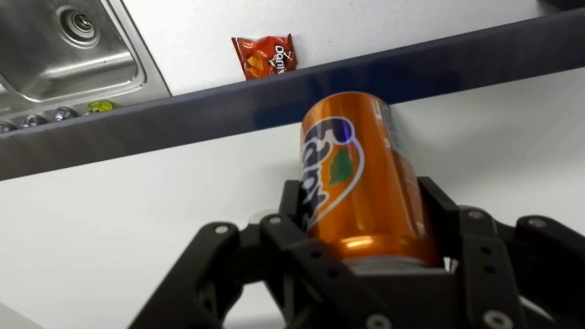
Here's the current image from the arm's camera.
**Question:** Is the can more than 3 cm wide, edge to edge? Return a boolean.
**Answer:** true

**Question:** How far is the can from me, looking through this camera (cm)? A rough figure will do. Leave out the unit.
**Answer:** 12

